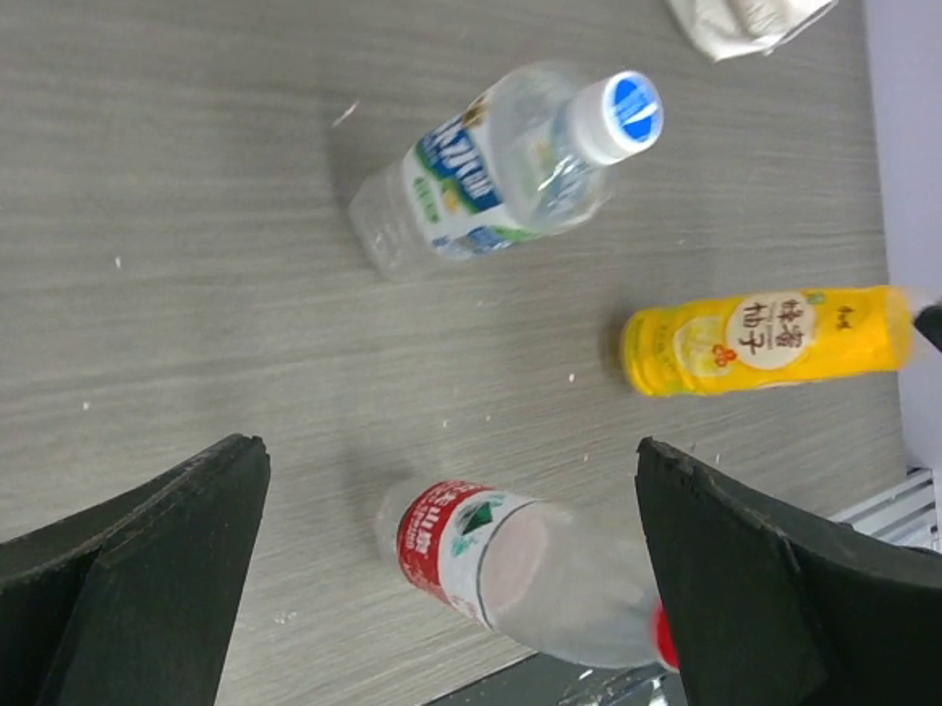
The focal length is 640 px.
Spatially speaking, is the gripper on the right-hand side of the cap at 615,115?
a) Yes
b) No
b) No

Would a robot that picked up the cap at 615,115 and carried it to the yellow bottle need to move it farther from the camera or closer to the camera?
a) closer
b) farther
b) farther

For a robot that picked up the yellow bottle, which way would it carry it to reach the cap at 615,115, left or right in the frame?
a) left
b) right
a) left

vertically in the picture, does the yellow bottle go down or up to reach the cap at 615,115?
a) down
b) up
b) up

